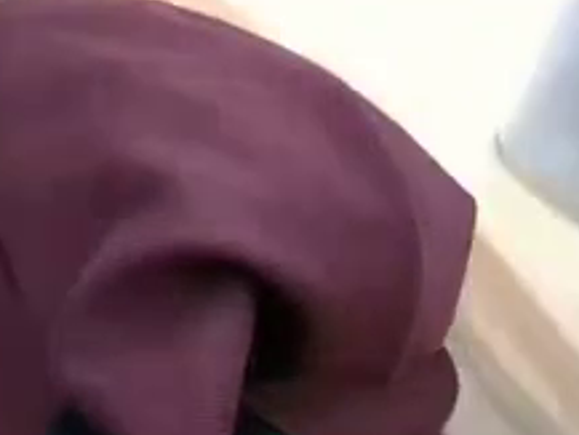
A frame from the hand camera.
Tell me whether point <388, 46> is closer to the camera than point <206, 401>.
[A] Yes
[B] No
B
camera-to-point <558, 110> minus camera-to-point <353, 324>?
[A] 185mm
[B] 114mm
[C] 71mm
[D] 44mm
B
Point <558, 4> and point <124, 244>: which is further from the camera?
[A] point <558, 4>
[B] point <124, 244>
A
In three-dimensional space, how far apart are point <148, 204> and point <353, 324>?
[A] 26mm
[B] 14mm
[C] 48mm
[D] 8mm
A
